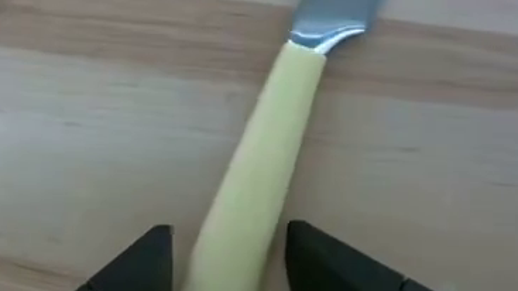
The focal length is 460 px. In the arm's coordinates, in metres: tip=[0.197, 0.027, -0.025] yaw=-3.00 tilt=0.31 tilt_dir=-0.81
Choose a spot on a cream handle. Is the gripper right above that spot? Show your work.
Cream handle: at (220, 273)
Spot straight below the gripper: (240, 246)
Offset right in the image ≈ -0.002 m
Offset up in the image ≈ 0.000 m
Image right, in the arm's axes = (cos(yaw), sin(yaw)) = (cos(-3.00), sin(-3.00)) = (-0.990, -0.141)
Image up, in the arm's axes = (-sin(yaw), cos(yaw)) = (0.141, -0.990)
Move = offset right × image right + offset up × image up = -0.002 × (-0.990, -0.141) + 0.000 × (0.141, -0.990) = (0.002, 0.000) m
New position = tip + move = (0.197, 0.027) + (0.002, 0.000) = (0.199, 0.027) m
Length of the move = √(0.002² + 0.000²) = 0.002 m
Lined up (within 0.02 m)? 0.002 < 0.02, so yes
